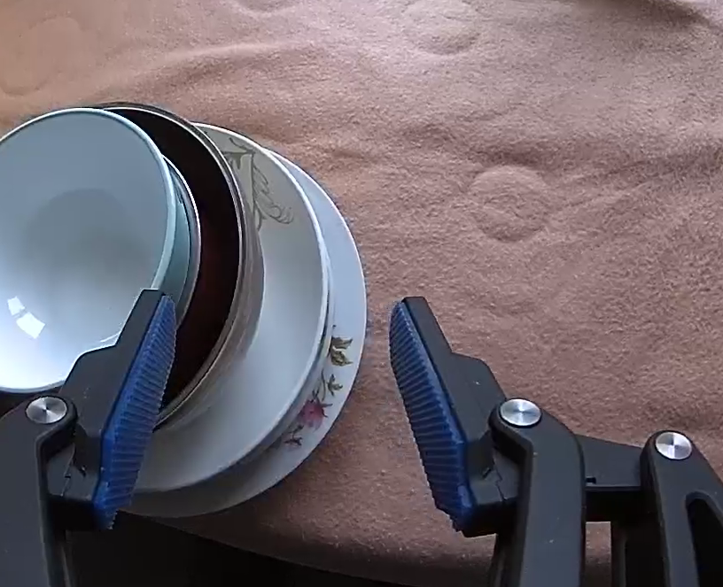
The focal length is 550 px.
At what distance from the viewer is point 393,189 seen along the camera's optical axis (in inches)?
11.48

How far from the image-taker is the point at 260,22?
341 mm

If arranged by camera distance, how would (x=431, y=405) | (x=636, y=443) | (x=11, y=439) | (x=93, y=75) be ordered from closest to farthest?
(x=11, y=439) → (x=431, y=405) → (x=636, y=443) → (x=93, y=75)

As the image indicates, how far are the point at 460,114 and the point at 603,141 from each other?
8.7cm

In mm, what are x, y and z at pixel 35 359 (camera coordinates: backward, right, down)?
(-172, -114, 30)

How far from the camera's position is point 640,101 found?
0.952 feet

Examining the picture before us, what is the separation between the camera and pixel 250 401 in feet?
0.701

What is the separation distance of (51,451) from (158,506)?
7.00 inches

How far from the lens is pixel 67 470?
7.2 cm

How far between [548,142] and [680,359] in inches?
5.55

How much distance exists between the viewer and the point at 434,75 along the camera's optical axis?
0.309m

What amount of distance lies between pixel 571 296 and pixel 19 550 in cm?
25.9

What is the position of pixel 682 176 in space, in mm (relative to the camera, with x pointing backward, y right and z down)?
(-276, 190, -56)

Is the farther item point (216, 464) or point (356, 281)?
point (356, 281)

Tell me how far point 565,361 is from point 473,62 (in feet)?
0.608

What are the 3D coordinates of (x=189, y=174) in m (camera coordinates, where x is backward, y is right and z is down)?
(-0.186, -0.062, -0.042)

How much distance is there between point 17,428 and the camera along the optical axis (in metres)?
0.071

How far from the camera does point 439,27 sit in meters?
0.322

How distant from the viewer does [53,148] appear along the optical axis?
0.183 meters

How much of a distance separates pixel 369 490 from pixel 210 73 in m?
0.272

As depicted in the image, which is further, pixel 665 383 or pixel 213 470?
pixel 665 383

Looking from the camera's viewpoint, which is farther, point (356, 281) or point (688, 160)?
point (688, 160)

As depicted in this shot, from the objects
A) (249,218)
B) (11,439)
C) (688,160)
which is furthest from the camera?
(688,160)
